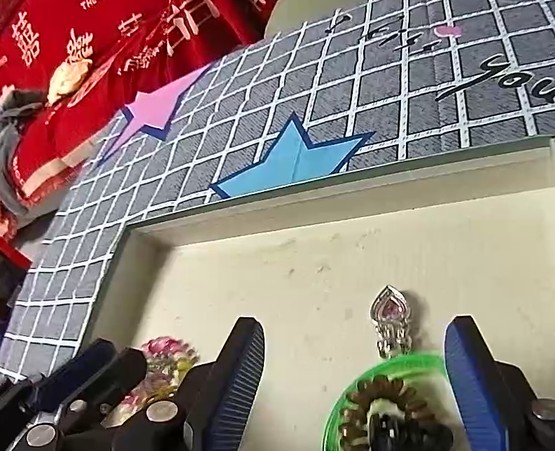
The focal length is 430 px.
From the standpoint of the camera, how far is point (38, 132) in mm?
1485

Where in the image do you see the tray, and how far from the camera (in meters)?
(329,253), 0.233 meters

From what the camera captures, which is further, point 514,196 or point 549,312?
point 514,196

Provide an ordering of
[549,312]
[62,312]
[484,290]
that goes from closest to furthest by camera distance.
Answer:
1. [549,312]
2. [484,290]
3. [62,312]

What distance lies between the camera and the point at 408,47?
0.309m

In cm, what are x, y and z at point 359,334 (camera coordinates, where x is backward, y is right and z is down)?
(-19.6, 3.7, 5.1)

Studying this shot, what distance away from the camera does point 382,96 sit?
11.41 inches

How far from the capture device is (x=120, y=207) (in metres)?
0.428

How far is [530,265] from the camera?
165mm

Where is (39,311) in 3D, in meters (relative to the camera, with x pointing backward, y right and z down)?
(-0.420, -0.267, 0.093)

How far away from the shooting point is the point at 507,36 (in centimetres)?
25.6

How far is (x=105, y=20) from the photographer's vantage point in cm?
156.0

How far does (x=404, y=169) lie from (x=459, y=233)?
0.041 metres

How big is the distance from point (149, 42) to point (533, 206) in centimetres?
119.3

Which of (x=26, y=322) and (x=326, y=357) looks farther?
(x=26, y=322)

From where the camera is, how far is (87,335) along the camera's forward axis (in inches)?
10.78

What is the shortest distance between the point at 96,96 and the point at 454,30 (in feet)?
3.827

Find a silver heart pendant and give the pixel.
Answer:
[391,323]

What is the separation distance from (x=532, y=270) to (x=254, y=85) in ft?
1.037
